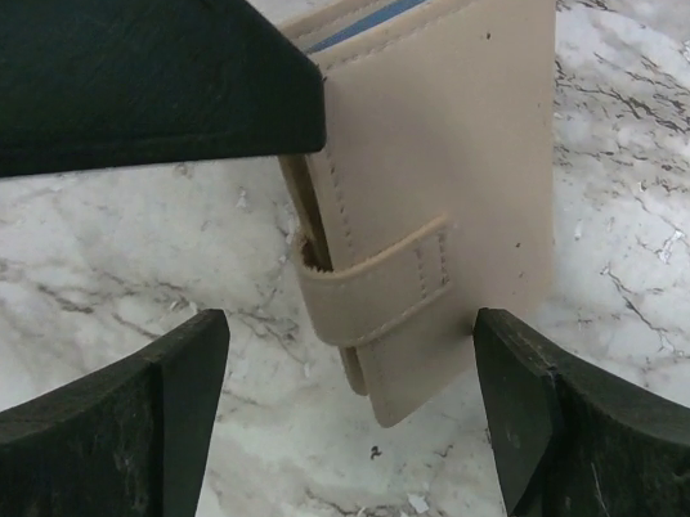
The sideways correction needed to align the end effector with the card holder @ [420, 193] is 1.6 cm right.
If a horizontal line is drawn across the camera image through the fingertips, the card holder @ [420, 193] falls above it.
